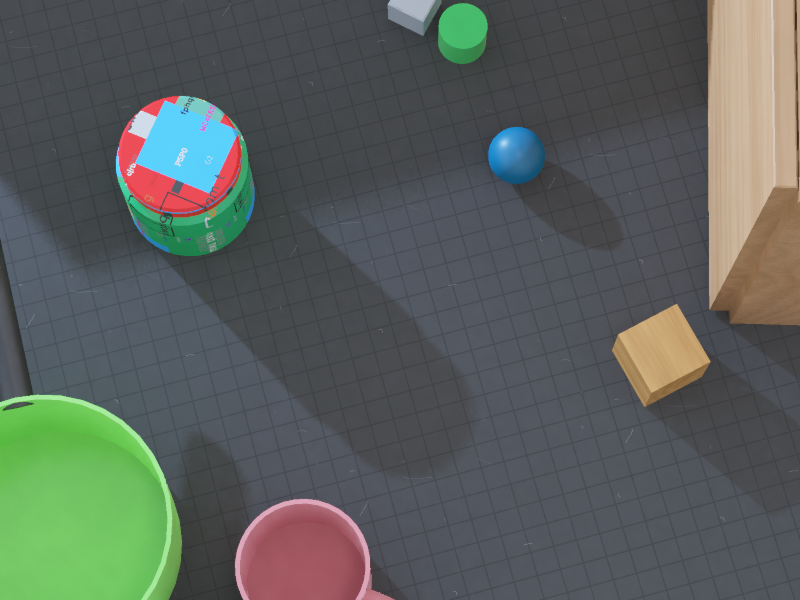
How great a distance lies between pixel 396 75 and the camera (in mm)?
1621

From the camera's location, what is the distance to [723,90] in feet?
5.03

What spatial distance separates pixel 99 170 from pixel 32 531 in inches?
10.27

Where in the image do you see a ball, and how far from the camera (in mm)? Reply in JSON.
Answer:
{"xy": [516, 155], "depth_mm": 1565}

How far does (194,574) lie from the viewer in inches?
60.17

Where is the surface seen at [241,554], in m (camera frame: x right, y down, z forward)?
(-0.102, 0.164, 1.456)

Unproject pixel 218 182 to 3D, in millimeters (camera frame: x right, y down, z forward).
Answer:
(-120, -78, 1496)

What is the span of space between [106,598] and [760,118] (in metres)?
0.54

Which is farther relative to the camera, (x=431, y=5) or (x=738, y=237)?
(x=431, y=5)

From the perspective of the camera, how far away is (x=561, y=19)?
163.2cm

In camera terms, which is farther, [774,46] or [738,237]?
[738,237]

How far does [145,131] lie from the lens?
1.51 m

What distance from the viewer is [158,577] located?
1433 millimetres

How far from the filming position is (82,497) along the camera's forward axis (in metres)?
1.54

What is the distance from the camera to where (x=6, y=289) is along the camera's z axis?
1.47 metres

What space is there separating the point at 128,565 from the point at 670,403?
0.39 m

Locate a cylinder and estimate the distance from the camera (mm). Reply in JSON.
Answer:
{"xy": [462, 33], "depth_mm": 1598}

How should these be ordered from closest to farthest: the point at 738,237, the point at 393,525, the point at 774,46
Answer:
1. the point at 774,46
2. the point at 738,237
3. the point at 393,525

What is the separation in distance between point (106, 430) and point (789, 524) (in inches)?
18.35
